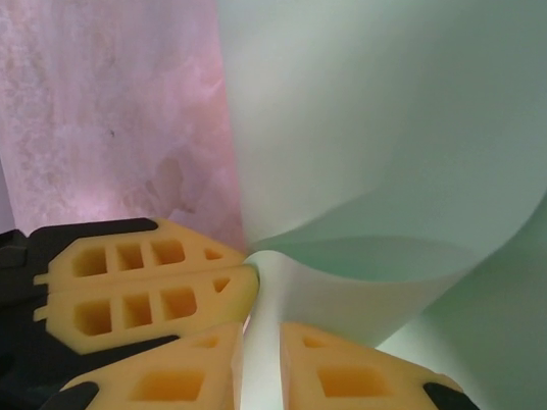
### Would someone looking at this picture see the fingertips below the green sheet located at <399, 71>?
Yep.

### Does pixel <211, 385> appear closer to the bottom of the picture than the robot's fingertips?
Yep.

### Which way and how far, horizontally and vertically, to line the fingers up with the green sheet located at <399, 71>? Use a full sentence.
The horizontal and vertical correction to target the green sheet located at <399, 71> is 30mm right and 57mm up.

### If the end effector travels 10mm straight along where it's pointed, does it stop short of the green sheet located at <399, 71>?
Yep.

